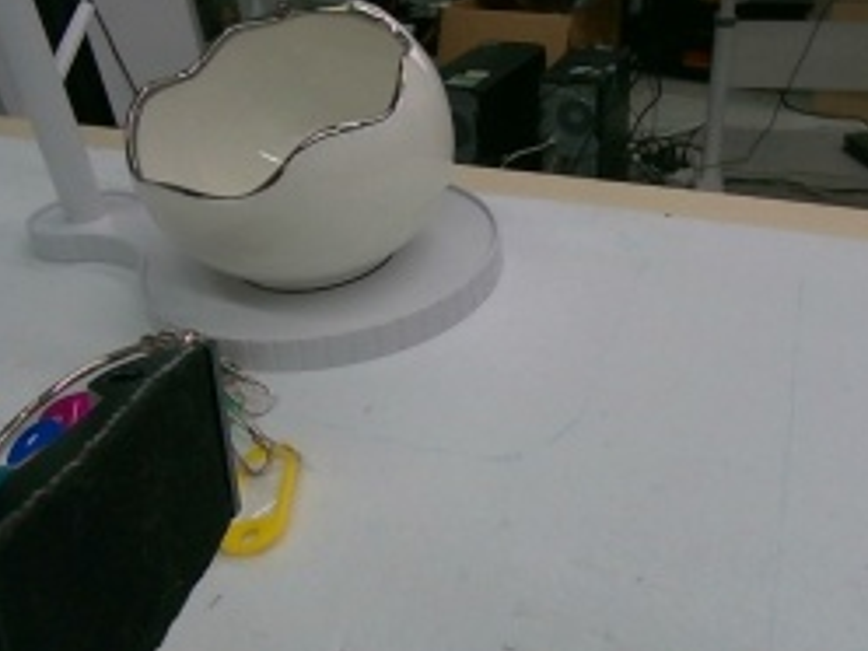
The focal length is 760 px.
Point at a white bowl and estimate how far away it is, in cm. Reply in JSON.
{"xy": [250, 138], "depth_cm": 36.1}
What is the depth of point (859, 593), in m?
0.21
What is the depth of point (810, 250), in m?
0.37
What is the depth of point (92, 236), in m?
0.38
